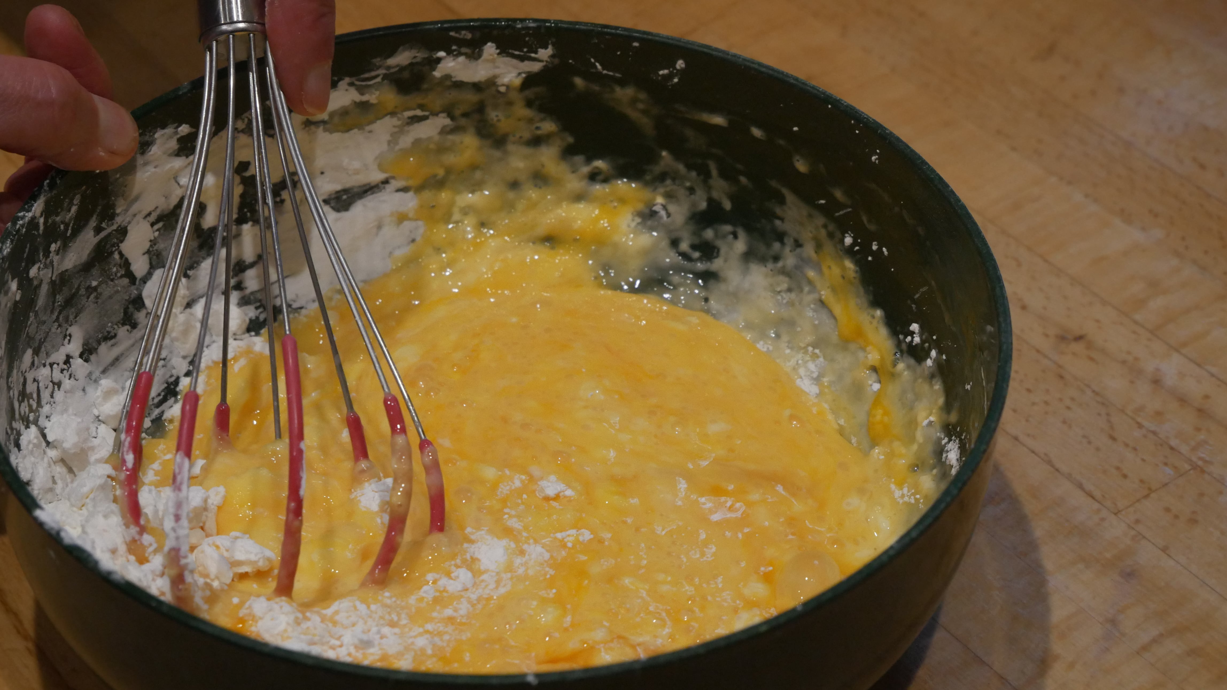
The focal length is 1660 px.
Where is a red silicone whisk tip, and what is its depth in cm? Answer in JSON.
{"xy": [433, 484], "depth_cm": 41.0}
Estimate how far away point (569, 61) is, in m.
0.472
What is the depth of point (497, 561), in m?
0.411
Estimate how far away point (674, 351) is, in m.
0.480
